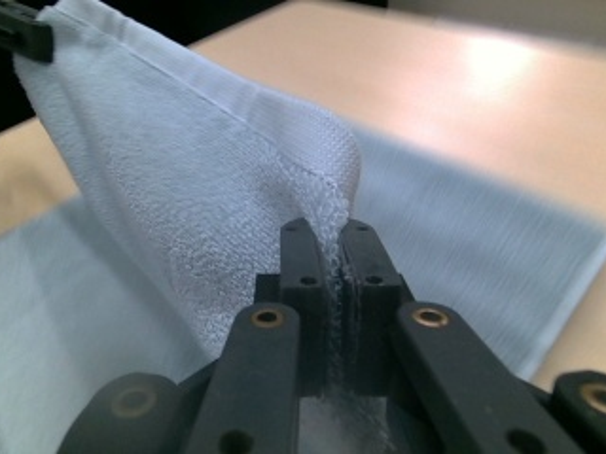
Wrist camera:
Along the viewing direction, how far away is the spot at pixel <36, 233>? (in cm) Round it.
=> 34cm.
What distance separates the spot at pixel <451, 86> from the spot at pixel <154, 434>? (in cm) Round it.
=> 45cm.
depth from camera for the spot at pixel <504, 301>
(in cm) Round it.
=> 24cm.
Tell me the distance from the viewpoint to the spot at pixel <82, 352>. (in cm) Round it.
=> 25cm.
